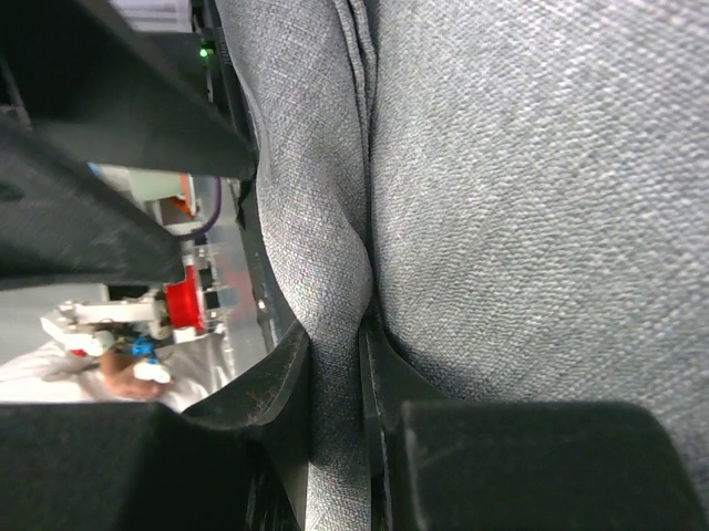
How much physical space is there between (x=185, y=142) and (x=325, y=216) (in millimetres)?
61

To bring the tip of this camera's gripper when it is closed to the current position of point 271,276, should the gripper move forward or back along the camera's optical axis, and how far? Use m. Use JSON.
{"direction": "forward", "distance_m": 0.158}

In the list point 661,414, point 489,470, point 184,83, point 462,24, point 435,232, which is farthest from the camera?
point 184,83

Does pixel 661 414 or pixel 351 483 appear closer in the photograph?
pixel 661 414

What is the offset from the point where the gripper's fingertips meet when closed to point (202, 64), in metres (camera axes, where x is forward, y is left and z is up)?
(0.164, 0.107, 0.167)

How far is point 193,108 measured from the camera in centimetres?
13.9

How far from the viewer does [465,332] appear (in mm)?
104

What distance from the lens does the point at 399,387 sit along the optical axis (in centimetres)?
8.5

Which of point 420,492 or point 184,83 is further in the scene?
point 184,83

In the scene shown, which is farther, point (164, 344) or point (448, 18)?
point (164, 344)

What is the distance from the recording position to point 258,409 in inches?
2.85

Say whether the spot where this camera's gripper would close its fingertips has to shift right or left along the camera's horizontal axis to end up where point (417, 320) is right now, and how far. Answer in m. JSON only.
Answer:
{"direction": "right", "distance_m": 0.022}

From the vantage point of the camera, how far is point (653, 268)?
2.41 inches

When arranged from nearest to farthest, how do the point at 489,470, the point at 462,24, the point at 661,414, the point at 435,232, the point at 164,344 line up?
the point at 489,470 < the point at 661,414 < the point at 462,24 < the point at 435,232 < the point at 164,344

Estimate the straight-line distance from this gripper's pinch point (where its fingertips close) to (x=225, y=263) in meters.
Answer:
0.454

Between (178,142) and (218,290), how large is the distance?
61.6 cm

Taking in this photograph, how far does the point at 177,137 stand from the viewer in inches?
5.73

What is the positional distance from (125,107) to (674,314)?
0.156 meters

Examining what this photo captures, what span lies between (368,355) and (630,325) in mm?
57

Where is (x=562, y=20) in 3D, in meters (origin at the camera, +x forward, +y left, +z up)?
(0.067, -0.032, 0.039)

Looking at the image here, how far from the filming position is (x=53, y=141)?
151mm

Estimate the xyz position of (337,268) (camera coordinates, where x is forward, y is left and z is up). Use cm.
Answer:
(12.2, 0.6, 0.0)

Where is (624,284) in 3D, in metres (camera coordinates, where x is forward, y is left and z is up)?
(0.066, -0.041, -0.003)

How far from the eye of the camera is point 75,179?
93mm

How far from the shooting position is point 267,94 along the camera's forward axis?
0.399ft
